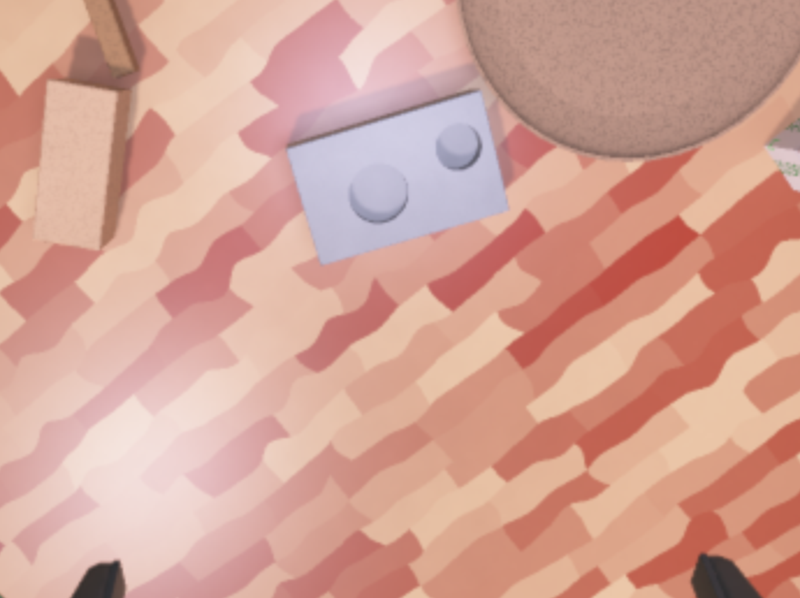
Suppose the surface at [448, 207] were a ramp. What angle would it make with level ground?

Around 0°.

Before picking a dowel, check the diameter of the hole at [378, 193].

Around 2.7 centimetres.

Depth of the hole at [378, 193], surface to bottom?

Around 0.8 centimetres.

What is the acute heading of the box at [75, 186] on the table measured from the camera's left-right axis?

Around 79°.

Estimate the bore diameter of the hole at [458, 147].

Around 2.1 centimetres.

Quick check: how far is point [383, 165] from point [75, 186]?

Around 13.6 centimetres.

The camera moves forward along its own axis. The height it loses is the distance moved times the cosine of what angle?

Around 15°.

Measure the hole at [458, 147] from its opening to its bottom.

Around 1.2 centimetres.

